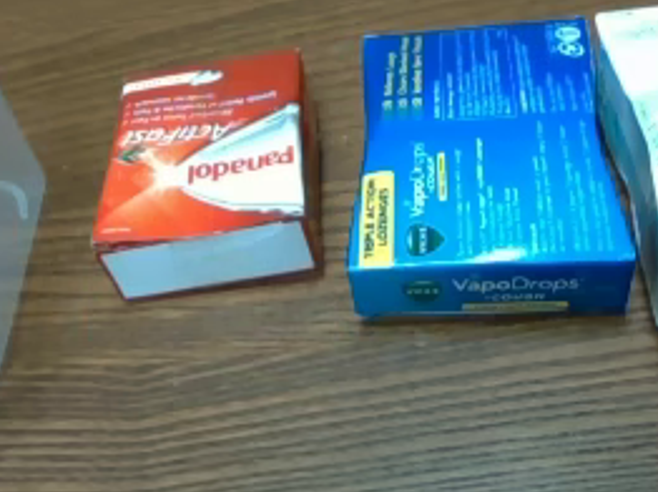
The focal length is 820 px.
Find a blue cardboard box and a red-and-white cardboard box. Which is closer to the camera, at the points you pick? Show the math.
Blue cardboard box: at (488, 222), depth ≈ 24.0 cm
Red-and-white cardboard box: at (209, 202), depth ≈ 26.7 cm
Comparison: 24.0 < 26.7
Closer to the camera: blue cardboard box
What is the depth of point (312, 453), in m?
0.23
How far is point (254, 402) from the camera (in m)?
0.25
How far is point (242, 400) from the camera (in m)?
0.25
